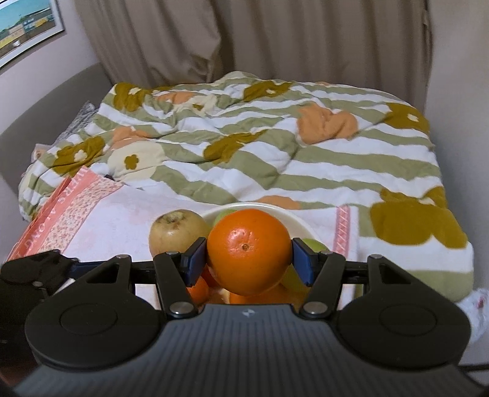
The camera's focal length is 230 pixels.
Could a parallel gripper set to 10 cm close around the big round smooth orange at 248,244? True or false? True
How far is the striped flowered duvet at 291,145 from where the picture was taken? I need it in centimeters. Reply in plain English. The picture puts the striped flowered duvet at 291,145 at a depth of 68.4 cm.
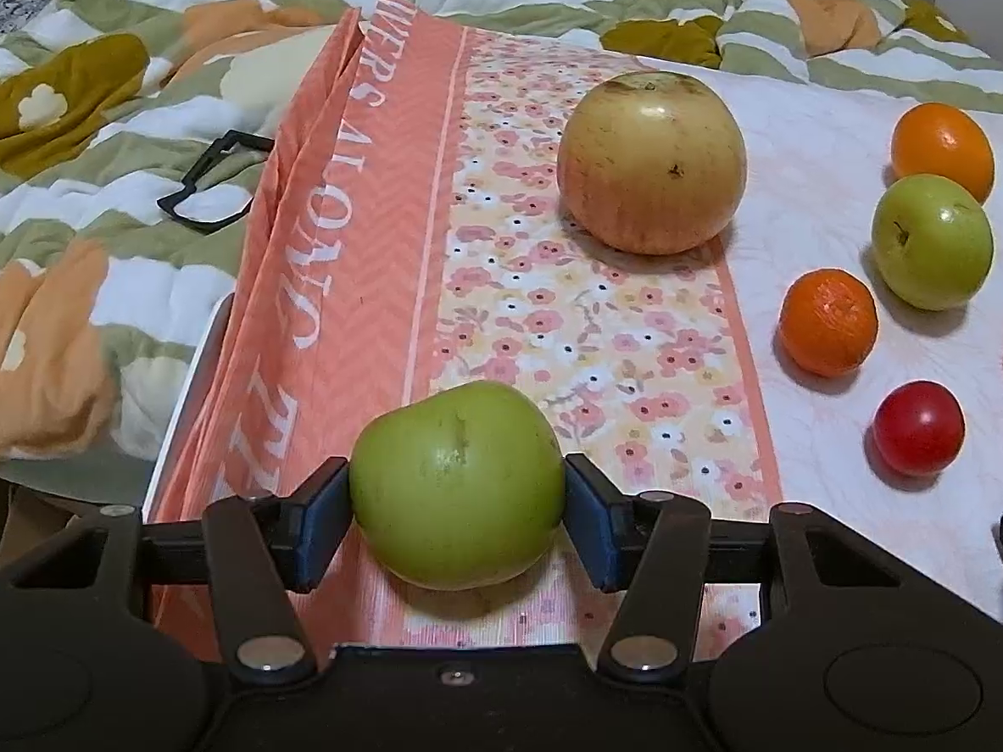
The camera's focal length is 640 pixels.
Could a parallel gripper set to 9.9 cm close around the green apple at 454,480? True or false? True
How far is the green apple at 454,480 from where the picture was taken? I need it in centimeters. Reply in plain English. The picture puts the green apple at 454,480 at a depth of 12.6 cm.
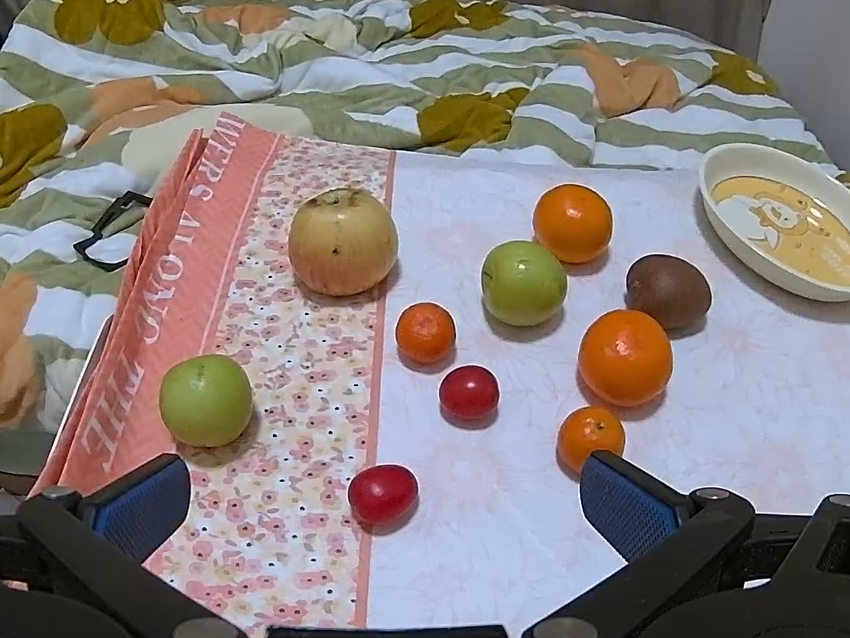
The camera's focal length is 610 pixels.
Could a parallel gripper set to 2.2 cm close around the red cherry tomato at 382,493? True or false? False
How far is the green apple at 523,279 from where the picture was taken? I need it in centimeters. Reply in plain English. The picture puts the green apple at 523,279 at a depth of 36.2 cm.
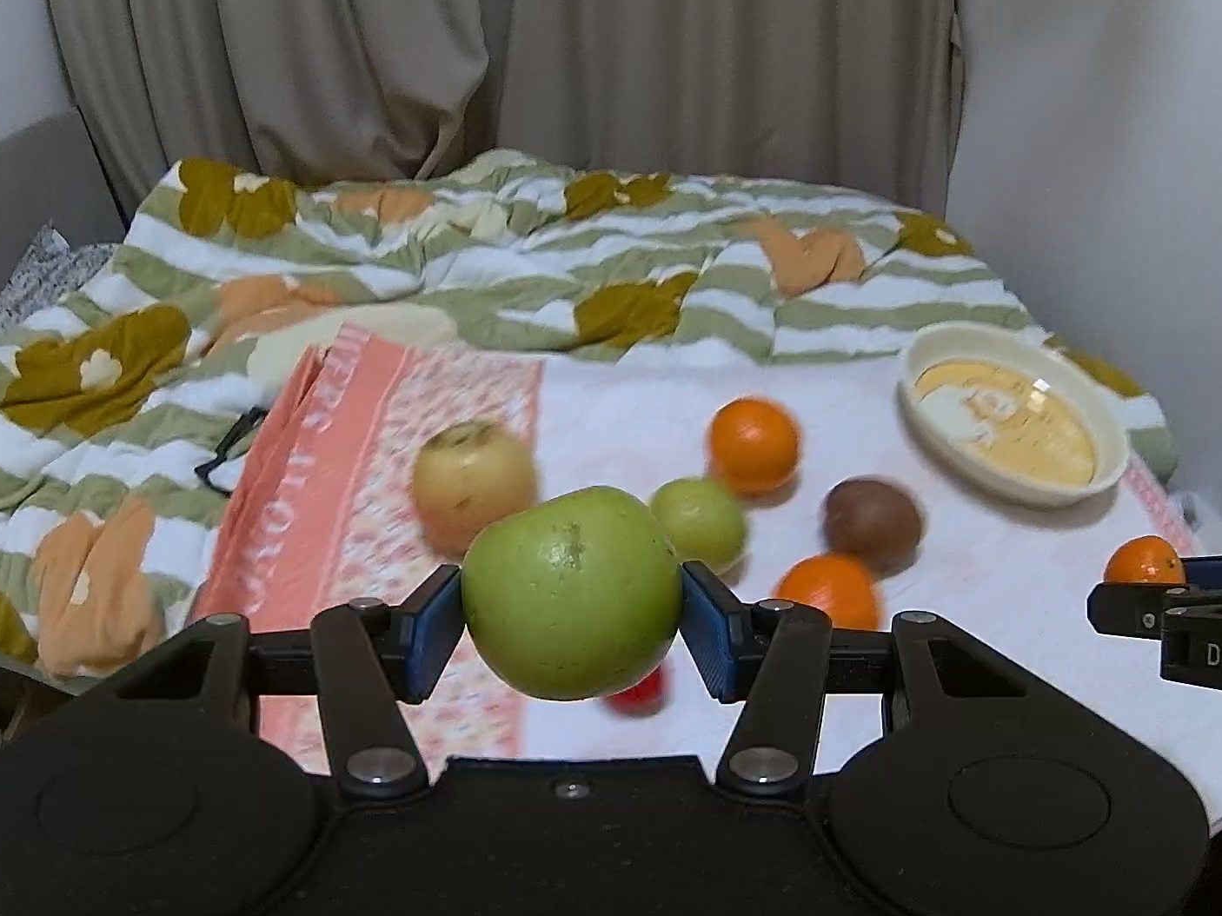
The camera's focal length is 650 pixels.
How far is the green-and-white striped quilt at 52,525 from where the picture was taken? I need it in centimeters. Reply in plain English. The picture puts the green-and-white striped quilt at 52,525 at a depth of 61.0 cm.
